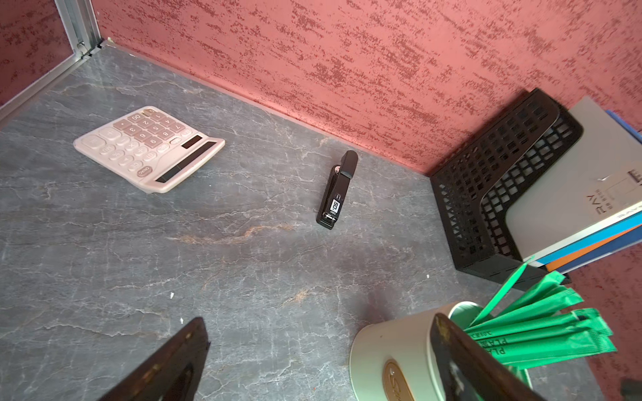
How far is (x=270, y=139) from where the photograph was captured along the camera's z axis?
0.450 metres

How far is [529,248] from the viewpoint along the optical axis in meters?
0.450

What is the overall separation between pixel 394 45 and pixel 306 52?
0.541 ft

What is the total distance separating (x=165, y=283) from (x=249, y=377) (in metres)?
0.137

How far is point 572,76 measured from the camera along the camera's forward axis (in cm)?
44.6

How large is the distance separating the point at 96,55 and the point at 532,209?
85.0cm

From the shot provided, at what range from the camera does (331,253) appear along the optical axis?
375mm

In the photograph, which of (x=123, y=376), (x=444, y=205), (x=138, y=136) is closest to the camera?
(x=123, y=376)

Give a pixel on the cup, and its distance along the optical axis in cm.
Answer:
(392, 351), 23.1 cm

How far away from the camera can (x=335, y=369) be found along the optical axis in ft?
0.949

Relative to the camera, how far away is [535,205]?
0.459 metres

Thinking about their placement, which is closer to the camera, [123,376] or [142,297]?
[123,376]

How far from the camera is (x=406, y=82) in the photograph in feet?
1.536

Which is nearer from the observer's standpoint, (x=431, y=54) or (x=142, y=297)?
(x=142, y=297)

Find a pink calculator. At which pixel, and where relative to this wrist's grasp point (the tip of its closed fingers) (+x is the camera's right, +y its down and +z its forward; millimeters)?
[149,149], offset (-231, -114, 213)

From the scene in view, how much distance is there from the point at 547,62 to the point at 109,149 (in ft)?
2.432

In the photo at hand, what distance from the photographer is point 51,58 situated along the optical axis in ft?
1.231

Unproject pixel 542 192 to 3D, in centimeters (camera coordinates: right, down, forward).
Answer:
(45.3, -1.3, 45.4)

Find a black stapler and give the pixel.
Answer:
(336, 191)

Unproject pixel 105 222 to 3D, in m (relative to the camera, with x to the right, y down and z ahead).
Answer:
(-0.250, 0.026, 0.264)

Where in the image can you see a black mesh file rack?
(487,194)
